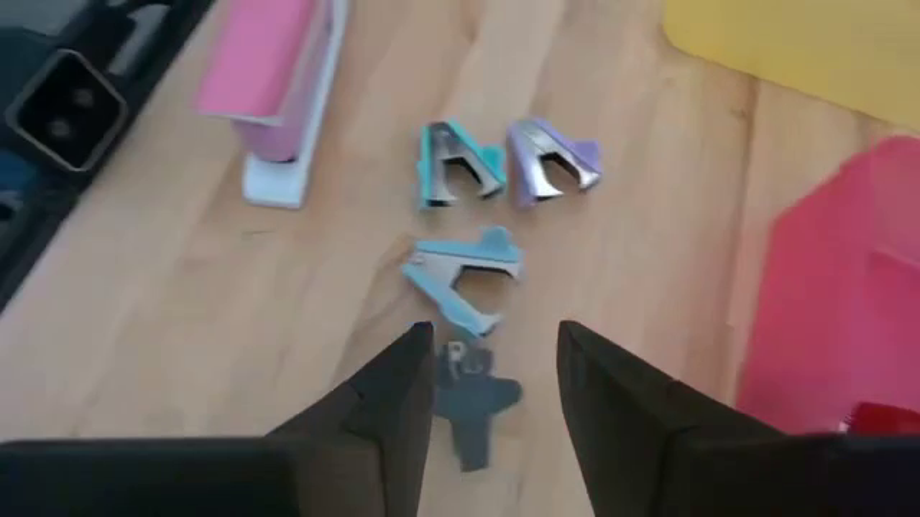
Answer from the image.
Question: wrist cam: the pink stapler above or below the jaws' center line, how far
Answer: 57 mm up

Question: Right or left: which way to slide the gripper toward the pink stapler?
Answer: left

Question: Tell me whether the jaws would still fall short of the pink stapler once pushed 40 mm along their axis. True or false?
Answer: true

